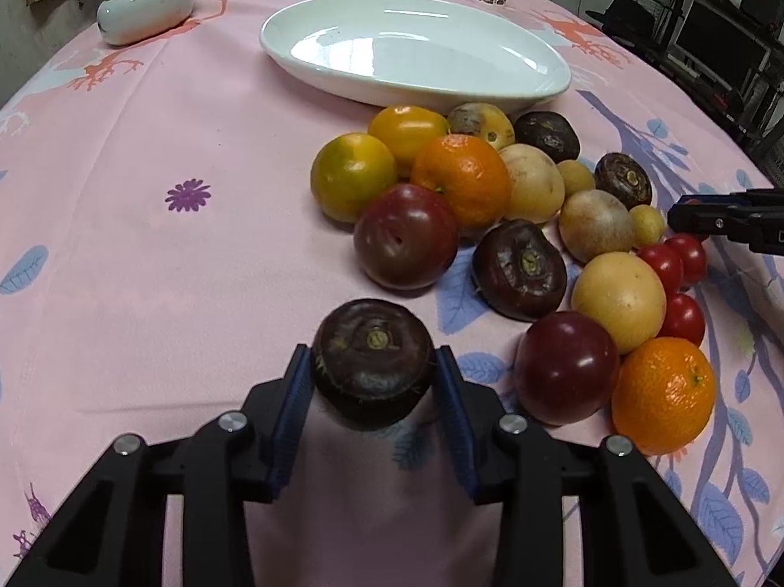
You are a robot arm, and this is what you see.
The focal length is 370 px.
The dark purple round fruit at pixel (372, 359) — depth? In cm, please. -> 10.5 centimetres
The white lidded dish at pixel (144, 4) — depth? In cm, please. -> 29.6 centimetres
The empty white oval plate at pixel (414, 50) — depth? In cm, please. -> 28.4 centimetres
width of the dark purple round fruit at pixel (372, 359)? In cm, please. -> 3.9 centimetres
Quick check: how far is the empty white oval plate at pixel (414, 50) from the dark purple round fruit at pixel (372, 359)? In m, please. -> 0.282 metres
